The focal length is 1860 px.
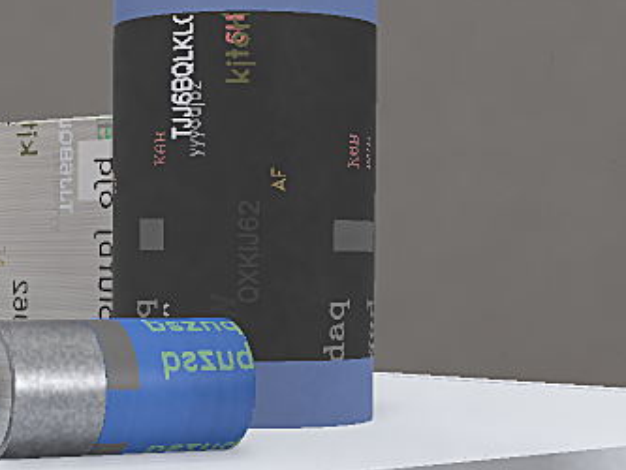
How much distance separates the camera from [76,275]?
524mm

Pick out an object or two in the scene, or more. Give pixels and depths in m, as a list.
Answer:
- bottle (250,104): 0.413 m
- battery (108,386): 0.337 m

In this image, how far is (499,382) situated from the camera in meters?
0.58

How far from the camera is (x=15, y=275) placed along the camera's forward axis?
54.0 centimetres

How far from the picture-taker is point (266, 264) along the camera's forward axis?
0.41 metres

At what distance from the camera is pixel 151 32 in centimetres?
42.0

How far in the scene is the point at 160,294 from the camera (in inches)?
16.43

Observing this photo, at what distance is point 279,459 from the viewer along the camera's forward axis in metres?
0.35

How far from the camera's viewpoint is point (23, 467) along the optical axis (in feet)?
1.08
